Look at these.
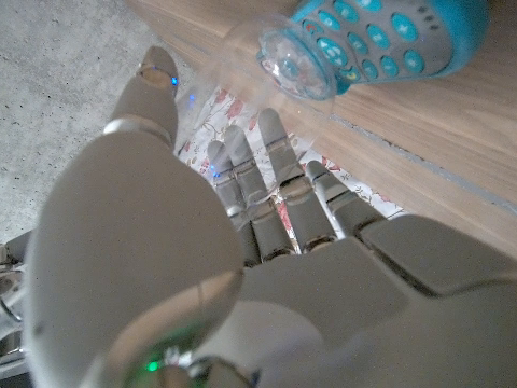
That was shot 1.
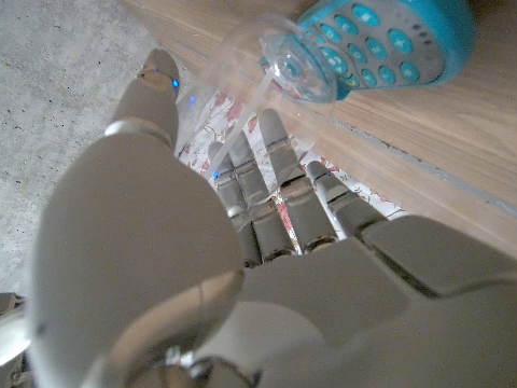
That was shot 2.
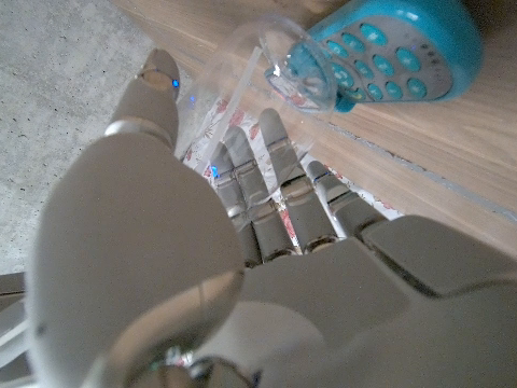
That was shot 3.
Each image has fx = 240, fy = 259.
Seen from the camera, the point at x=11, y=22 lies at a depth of 48.5 centimeters.
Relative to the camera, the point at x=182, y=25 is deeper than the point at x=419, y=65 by 25.0 centimeters.
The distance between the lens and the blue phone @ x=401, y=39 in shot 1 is 9.6 centimeters.
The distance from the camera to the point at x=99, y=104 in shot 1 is 68.7 centimeters.
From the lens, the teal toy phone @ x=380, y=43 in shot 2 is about 10.7 centimeters away.
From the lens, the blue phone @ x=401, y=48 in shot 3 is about 9.8 centimeters away.
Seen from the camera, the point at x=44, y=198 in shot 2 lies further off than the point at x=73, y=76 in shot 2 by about 10.3 centimeters.
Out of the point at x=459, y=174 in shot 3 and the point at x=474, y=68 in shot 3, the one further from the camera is the point at x=459, y=174 in shot 3.
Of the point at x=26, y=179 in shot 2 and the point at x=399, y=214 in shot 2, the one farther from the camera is the point at x=26, y=179 in shot 2.
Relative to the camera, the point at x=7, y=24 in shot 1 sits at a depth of 48.5 centimeters.
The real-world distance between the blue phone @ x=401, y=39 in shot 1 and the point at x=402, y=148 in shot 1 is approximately 16.5 centimeters.
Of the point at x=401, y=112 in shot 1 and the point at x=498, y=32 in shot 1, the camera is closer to the point at x=498, y=32 in shot 1.
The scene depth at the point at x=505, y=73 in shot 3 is 10.8 centimeters.
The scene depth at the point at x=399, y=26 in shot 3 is 9.0 centimeters.
